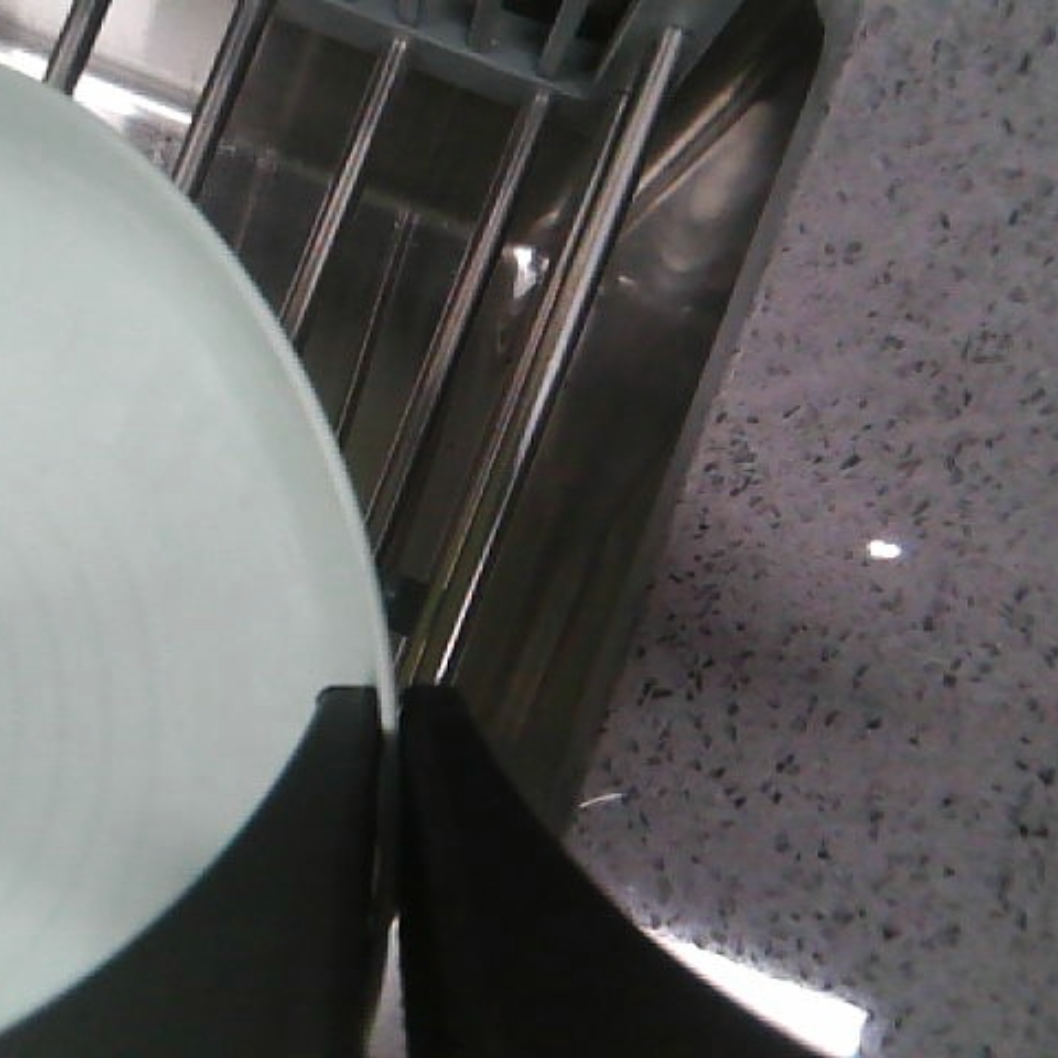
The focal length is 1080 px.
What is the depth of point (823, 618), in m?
0.183
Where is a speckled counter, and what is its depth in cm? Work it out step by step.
Location: (880, 439)
Edges: (835, 78), (835, 992)
Size in pixels = 992 - 78 = 914 px
Real size ≈ 15.5 cm
Depth = focal length * real size / size in pixels = 1080 * 15.5 / 914 = 18.3 cm
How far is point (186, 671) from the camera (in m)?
0.143
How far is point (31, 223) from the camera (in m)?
0.146
